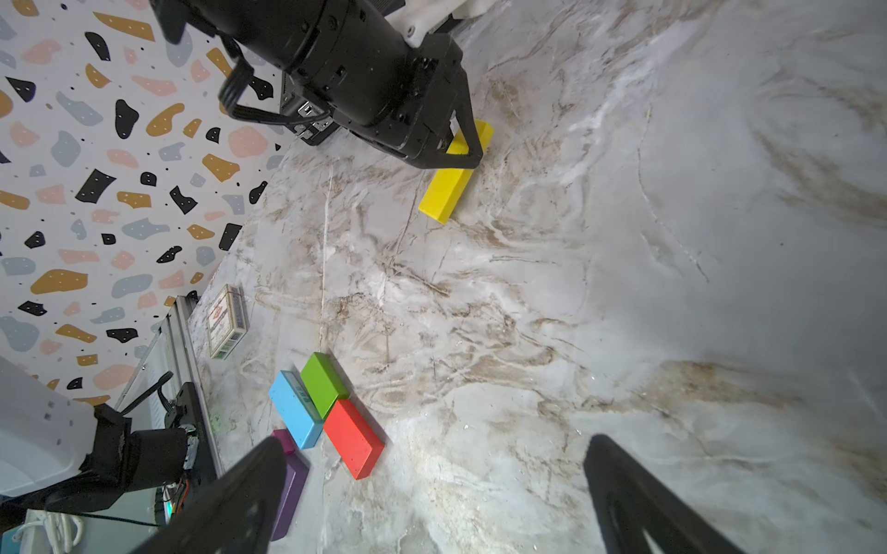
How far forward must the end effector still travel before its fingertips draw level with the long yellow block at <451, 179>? 22.4 cm
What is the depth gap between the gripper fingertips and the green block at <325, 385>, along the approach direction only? 16.5 cm
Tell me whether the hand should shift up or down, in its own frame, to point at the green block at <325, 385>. down
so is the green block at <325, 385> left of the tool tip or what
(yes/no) yes
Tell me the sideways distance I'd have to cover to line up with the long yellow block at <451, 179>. 1.0 cm to the right
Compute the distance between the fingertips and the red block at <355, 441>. 20.4 cm
